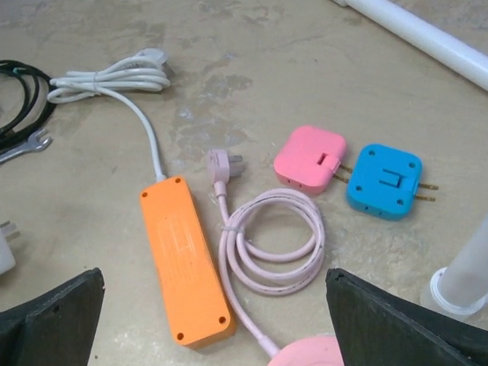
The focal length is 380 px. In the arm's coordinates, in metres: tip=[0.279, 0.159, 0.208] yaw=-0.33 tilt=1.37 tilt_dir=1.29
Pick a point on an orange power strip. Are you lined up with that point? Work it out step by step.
Orange power strip: at (198, 311)
Spot straight below the gripper: (274, 352)
Error right in the picture: about -0.058 m
Error up in the picture: about 0.033 m
Picture right, in the arm's axes = (cos(yaw), sin(yaw)) = (cos(-0.33), sin(-0.33)) = (0.946, -0.324)
Picture up, in the arm's axes = (-sin(yaw), cos(yaw)) = (0.324, 0.946)
Move = error right * picture right + error up * picture up = -0.058 * (0.946, -0.324) + 0.033 * (0.324, 0.946) = (-0.044, 0.050) m
Goal = tip + move = (0.279, 0.159) + (-0.044, 0.050) = (0.235, 0.209) m
Length of the move = sqrt((-0.044)^2 + 0.050^2) = 0.067 m
Lined up (within 0.02 m)? 0.067 >= 0.02, so no
